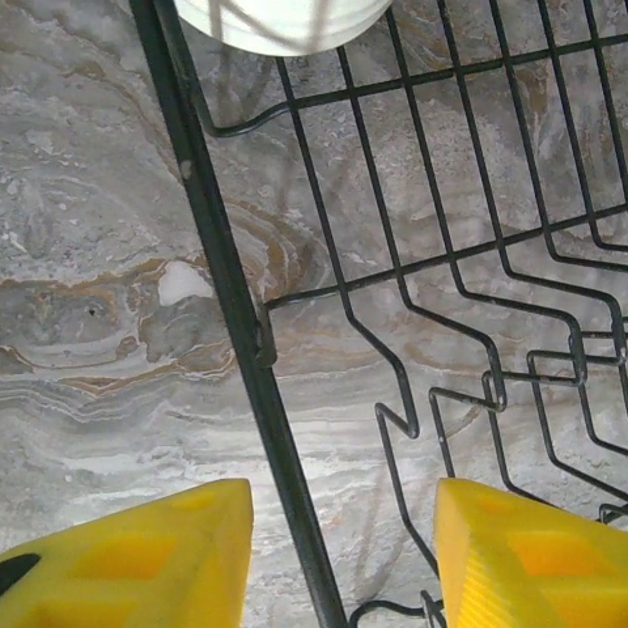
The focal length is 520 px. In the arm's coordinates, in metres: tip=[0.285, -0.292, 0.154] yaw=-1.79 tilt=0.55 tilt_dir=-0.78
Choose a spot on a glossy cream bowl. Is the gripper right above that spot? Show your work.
Glossy cream bowl: pixel (264, 26)
Going straight down, the gripper lands at: (246, 400)
Gap right in the image: about 0.000 m
Gap up in the image: about 0.135 m
Image right, in the arm's axes = (cos(yaw), sin(yaw)) = (cos(-1.79), sin(-1.79)) = (-0.217, -0.976)
Image up, in the arm's axes = (-sin(yaw), cos(yaw)) = (0.976, -0.217)
Move = gap right * image right + gap up * image up = 0.000 * (-0.217, -0.976) + 0.135 * (0.976, -0.217) = (0.132, -0.029) m
New position = tip + move = (0.285, -0.292) + (0.132, -0.029) = (0.417, -0.321) m
Length of the move = sqrt(0.132^2 + (-0.029)^2) = 0.135 m
Lined up (within 0.02 m)? 0.135 >= 0.02, so no
